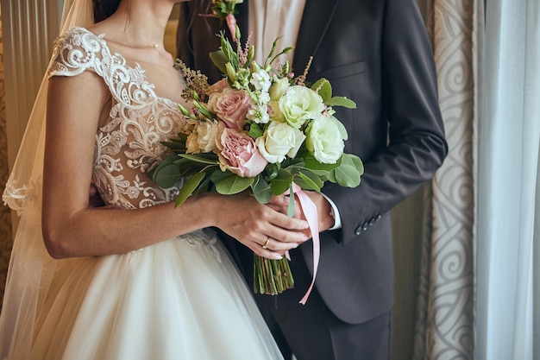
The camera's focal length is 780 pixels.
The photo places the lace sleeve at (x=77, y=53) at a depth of 4 feet.
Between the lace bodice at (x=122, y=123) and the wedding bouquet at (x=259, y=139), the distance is 1 foot.
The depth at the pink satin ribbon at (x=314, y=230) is 4 feet.
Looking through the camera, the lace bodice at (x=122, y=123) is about 4 feet away.
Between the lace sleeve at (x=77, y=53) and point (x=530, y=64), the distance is 3 feet.
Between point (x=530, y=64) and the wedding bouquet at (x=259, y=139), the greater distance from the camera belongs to point (x=530, y=64).
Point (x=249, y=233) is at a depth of 4 feet.
